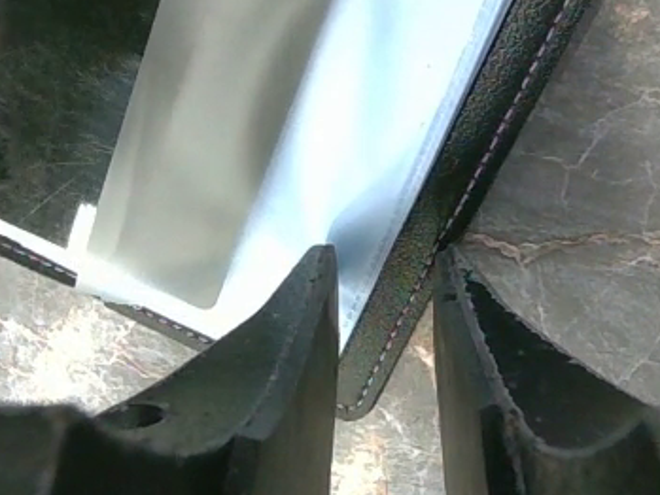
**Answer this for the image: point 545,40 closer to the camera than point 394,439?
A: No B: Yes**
B

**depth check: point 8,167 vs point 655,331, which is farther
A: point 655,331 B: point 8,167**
A

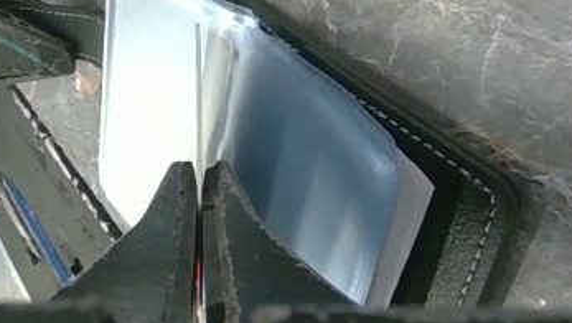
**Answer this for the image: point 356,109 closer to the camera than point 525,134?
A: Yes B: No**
B

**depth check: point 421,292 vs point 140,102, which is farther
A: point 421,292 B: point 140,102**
B

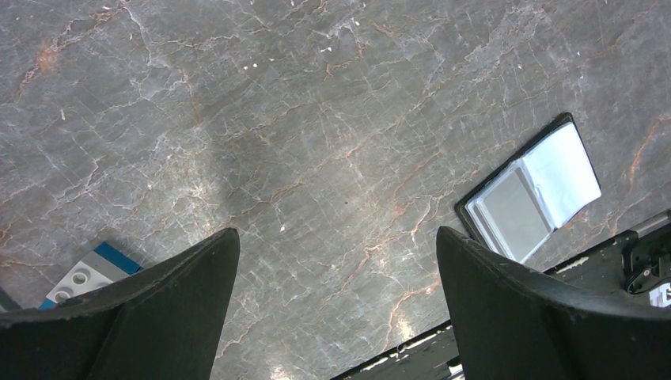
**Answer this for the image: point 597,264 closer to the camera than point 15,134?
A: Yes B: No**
B

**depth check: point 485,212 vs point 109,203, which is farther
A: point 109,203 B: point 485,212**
B

